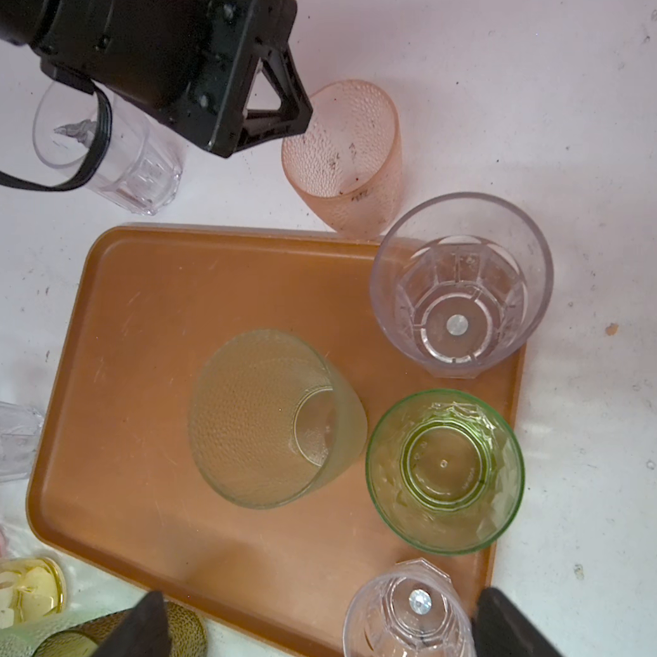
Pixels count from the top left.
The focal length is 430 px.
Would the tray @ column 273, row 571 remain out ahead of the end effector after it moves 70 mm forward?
yep
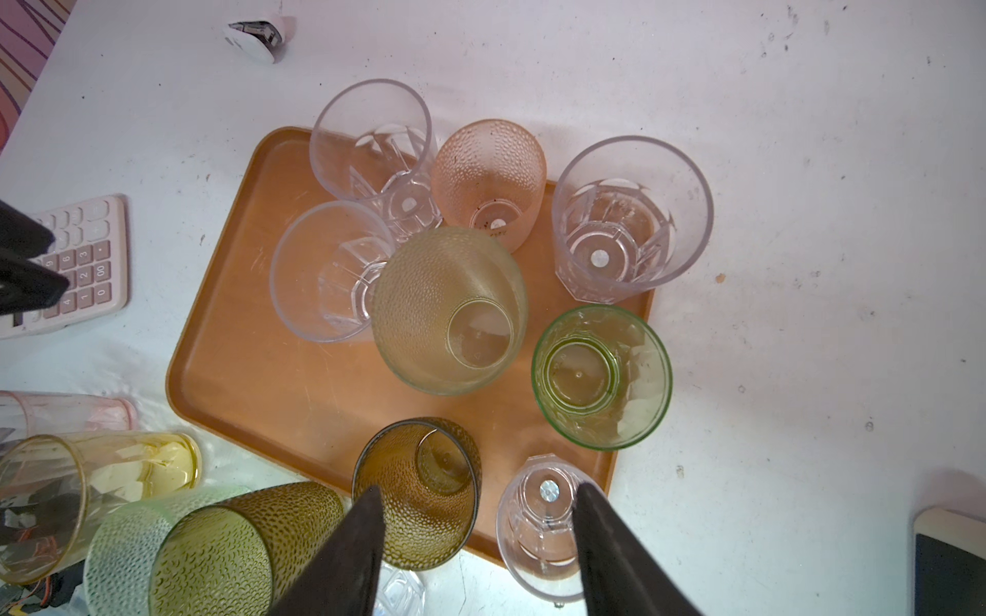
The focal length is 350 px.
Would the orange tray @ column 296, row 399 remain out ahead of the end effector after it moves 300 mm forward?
nope
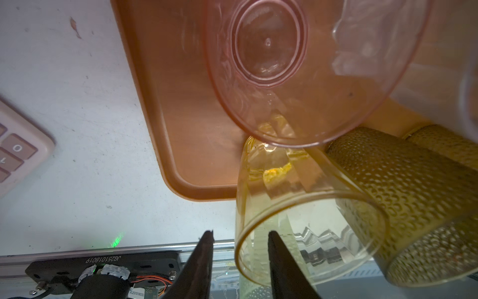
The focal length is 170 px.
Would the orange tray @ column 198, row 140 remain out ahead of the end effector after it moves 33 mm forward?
yep
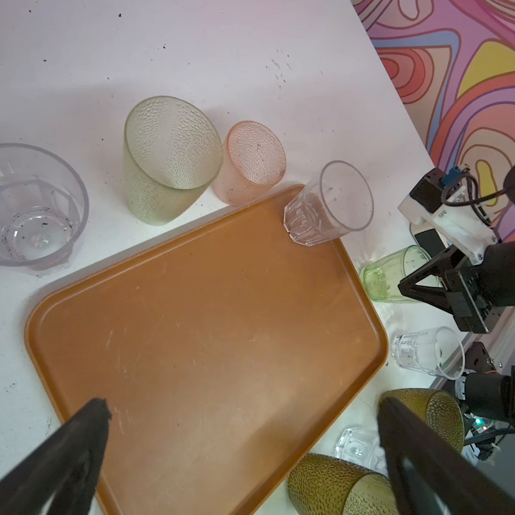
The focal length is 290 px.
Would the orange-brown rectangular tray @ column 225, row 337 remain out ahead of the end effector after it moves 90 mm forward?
yep
